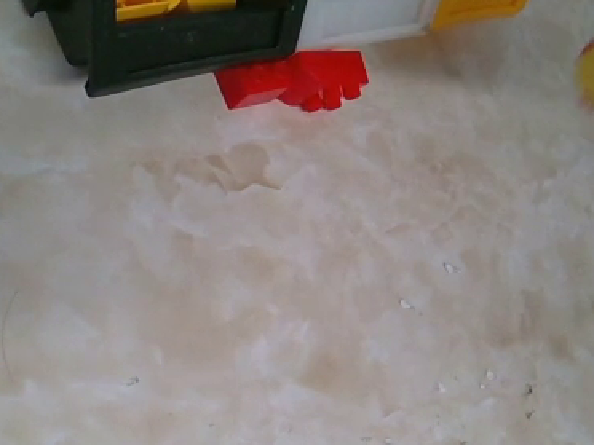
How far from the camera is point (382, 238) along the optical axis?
1.260 ft

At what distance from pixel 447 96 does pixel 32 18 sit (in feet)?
0.952

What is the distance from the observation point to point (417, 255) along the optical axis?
0.399 meters

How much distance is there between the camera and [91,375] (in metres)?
0.252

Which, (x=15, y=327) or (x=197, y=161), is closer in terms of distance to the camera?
(x=15, y=327)

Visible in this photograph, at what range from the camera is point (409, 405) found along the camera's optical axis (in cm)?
35.8

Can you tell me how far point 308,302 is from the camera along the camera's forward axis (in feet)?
1.100

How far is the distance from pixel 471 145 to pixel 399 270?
0.132 m

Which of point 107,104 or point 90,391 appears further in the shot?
point 107,104

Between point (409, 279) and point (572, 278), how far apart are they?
180mm

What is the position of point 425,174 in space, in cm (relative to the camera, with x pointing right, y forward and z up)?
(8.3, 42.6, 3.0)

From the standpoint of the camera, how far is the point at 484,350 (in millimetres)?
413

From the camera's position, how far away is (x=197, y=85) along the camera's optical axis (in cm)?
33.1

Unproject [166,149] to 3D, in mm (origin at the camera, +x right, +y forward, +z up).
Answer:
(-64, 308, 36)

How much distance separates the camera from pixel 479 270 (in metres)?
0.433

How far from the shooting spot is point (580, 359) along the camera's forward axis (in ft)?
1.563

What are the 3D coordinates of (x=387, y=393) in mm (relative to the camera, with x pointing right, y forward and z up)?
(50, 350, -95)

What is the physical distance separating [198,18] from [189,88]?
0.158 ft

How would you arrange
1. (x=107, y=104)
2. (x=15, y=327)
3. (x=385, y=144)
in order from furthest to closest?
1. (x=385, y=144)
2. (x=107, y=104)
3. (x=15, y=327)

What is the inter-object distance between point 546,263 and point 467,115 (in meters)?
0.124

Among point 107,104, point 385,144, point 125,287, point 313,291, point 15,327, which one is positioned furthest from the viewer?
point 385,144

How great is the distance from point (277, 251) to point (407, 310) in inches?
3.81
